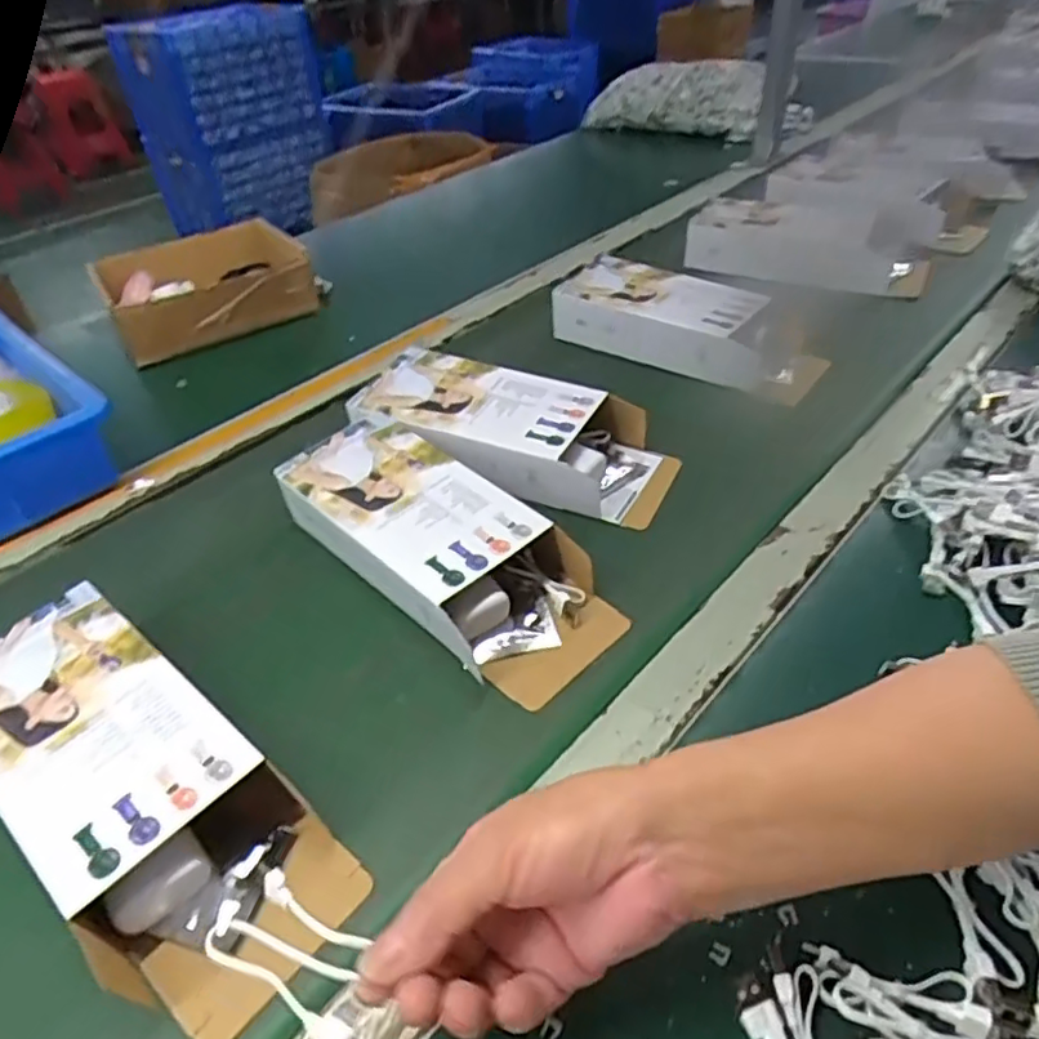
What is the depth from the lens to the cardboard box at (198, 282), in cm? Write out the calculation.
Opposite edges: (110, 316), (308, 251)
Physical size across the view ≈ 23.8 cm
Size in the image = sqrt((308 - 110)^2 + (316 - 251)^2) = 208 px
Focal length ≈ 740 px
Distance from the camera = focal length * physical size / size in the image = 740 * 23.8 / 208 = 84.7 cm
